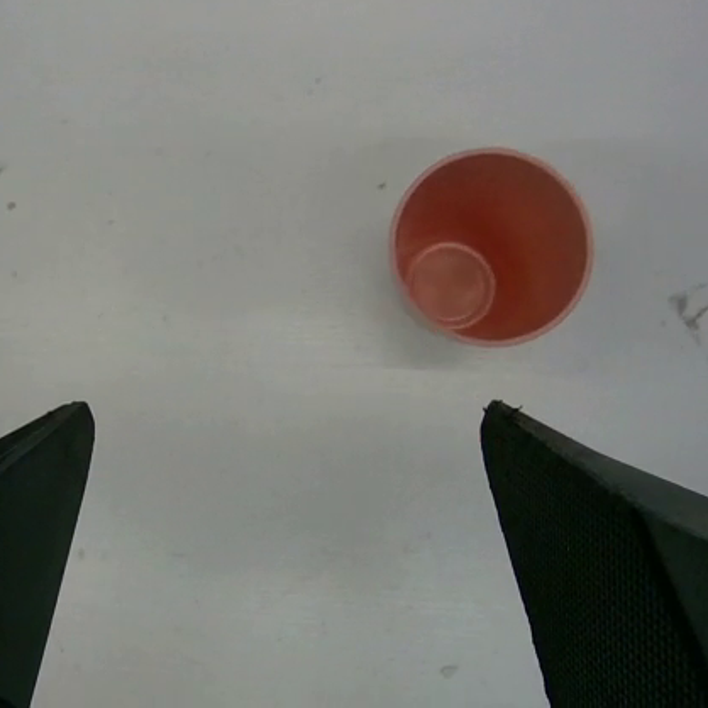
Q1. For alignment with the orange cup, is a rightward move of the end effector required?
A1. yes

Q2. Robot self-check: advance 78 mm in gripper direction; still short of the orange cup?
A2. yes

